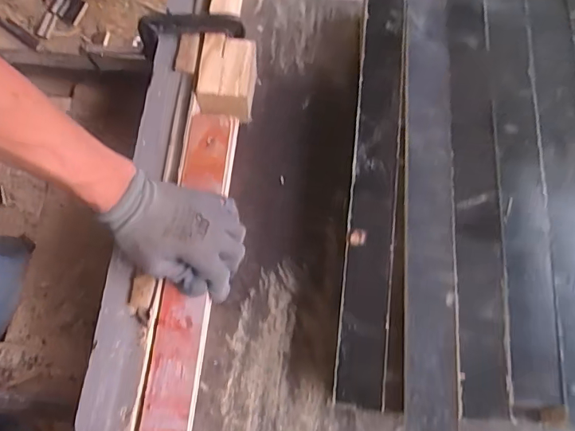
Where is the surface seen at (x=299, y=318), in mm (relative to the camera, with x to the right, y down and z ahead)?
(13, 117, 523)

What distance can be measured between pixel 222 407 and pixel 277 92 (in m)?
0.402

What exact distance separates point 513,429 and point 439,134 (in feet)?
1.056

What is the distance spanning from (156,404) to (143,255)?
0.149m

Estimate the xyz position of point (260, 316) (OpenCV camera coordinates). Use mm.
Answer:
(-32, 116, 526)

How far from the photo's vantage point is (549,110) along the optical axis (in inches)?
21.52

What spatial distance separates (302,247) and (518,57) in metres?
0.341

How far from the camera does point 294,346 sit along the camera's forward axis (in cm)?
51.1

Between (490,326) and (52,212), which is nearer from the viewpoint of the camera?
(490,326)

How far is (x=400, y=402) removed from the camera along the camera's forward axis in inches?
17.28

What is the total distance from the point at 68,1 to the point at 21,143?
1.581m

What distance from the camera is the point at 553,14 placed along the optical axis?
590 mm

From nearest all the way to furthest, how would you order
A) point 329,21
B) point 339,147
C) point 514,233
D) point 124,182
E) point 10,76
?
1. point 10,76
2. point 124,182
3. point 514,233
4. point 339,147
5. point 329,21

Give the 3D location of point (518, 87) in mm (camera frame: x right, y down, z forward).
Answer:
(267, -149, 557)

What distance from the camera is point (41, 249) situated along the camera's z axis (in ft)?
2.081

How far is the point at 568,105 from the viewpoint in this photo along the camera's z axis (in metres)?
0.549

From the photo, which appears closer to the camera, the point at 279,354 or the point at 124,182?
the point at 124,182

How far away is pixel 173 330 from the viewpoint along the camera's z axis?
47.2 cm

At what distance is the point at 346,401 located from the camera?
0.445 meters

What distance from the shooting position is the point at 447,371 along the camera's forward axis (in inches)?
17.50

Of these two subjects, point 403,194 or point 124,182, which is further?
point 403,194

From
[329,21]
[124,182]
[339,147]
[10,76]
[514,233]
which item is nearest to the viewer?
[10,76]

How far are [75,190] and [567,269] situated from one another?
1.577ft
